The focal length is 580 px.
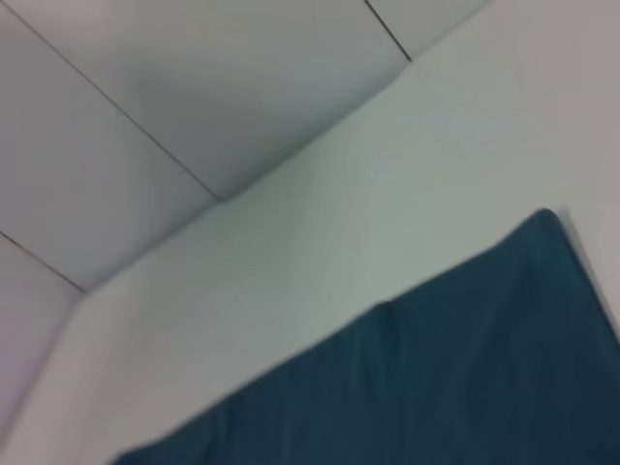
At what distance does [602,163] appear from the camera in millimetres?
443

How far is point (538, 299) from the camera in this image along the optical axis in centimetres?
39.8

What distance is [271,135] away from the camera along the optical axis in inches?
35.41

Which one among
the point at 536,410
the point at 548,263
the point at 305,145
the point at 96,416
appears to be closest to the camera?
the point at 536,410

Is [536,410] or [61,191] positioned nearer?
[536,410]

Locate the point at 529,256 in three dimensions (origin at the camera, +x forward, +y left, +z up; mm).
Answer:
(430, -155, -16)

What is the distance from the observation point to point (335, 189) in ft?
2.37

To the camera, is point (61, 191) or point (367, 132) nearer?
point (367, 132)

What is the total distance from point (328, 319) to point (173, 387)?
230mm

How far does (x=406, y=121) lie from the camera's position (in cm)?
71.1

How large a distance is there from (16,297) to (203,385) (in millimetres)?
616

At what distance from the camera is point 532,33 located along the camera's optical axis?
640 millimetres

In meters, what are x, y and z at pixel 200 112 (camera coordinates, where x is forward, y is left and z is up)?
(0.885, 0.174, 0.182)

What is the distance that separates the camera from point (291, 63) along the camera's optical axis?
821 mm

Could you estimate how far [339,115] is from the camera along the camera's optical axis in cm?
86.5

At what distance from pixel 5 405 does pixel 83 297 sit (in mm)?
252

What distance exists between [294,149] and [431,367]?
1.805ft

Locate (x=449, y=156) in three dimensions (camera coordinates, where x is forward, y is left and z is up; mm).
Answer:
(593, -135, 78)

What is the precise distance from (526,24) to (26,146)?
76.5 centimetres

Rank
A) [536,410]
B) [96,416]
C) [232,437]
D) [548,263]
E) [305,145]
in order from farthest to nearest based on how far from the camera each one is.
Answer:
1. [305,145]
2. [96,416]
3. [232,437]
4. [548,263]
5. [536,410]

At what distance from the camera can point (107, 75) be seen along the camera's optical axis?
0.85m

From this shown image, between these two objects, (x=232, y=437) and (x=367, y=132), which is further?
(x=367, y=132)

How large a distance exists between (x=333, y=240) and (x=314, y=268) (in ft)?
0.13
